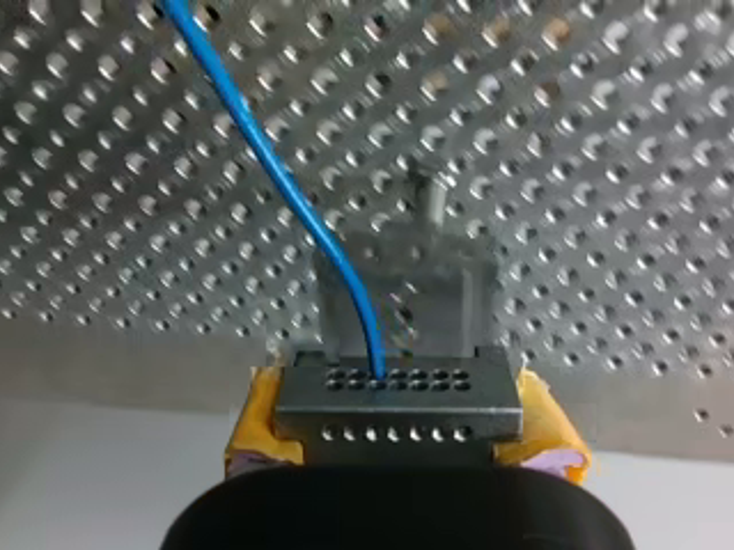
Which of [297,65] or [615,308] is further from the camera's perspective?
[615,308]

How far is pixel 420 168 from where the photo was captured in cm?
27.4

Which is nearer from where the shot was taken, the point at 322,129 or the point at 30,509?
the point at 322,129

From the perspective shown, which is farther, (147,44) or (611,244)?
(611,244)

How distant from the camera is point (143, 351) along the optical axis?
365 mm

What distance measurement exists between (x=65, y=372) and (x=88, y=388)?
0.050 ft

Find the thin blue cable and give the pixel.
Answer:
(278, 173)

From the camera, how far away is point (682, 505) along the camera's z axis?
0.836 m

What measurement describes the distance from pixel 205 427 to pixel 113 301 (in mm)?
617

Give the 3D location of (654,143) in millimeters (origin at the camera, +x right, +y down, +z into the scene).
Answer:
(107, -49, 256)

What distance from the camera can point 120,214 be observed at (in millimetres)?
309

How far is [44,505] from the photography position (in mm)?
849

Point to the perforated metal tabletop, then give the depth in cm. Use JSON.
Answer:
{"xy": [643, 173], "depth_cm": 26.3}

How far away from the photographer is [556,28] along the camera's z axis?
234 mm

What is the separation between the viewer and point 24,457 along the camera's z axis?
2.965ft

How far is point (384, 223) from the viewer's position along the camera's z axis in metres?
0.294

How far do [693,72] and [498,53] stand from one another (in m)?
0.067

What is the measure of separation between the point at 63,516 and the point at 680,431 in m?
0.744

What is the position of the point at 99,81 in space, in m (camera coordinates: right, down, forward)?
(-0.101, -0.074, 0.269)
